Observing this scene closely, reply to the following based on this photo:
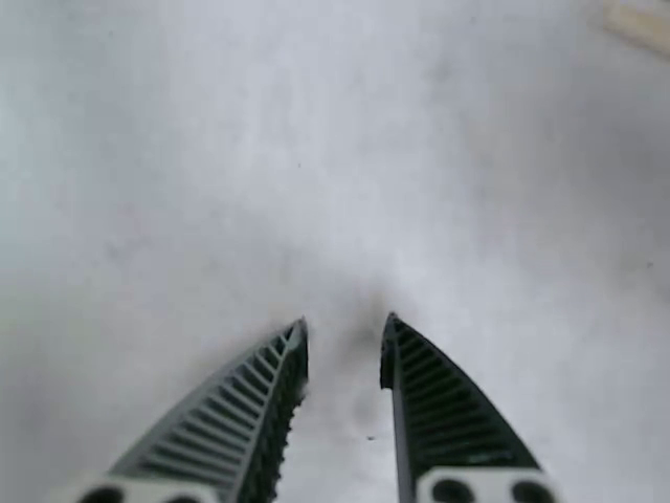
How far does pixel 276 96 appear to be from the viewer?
13.8 cm

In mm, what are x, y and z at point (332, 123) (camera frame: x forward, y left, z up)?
(136, 1, 37)

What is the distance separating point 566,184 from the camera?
0.13m

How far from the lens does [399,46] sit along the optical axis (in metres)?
0.13

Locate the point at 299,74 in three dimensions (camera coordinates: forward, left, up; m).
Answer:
(0.136, 0.010, 0.051)

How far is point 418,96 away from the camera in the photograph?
5.18 inches

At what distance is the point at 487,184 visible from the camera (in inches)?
5.17

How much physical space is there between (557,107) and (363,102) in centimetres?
5.2

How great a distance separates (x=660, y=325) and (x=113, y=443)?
0.558ft

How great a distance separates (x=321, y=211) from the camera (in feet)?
0.46

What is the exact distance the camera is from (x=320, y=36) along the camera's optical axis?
13.4cm

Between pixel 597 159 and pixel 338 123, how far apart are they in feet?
0.23

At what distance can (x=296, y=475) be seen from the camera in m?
0.15

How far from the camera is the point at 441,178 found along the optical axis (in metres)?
0.13

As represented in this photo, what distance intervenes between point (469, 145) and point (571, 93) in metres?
0.03

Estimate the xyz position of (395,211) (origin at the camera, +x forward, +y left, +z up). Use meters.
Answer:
(0.136, -0.018, 0.012)

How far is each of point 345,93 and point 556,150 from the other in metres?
0.06

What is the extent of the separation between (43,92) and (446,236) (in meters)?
0.13
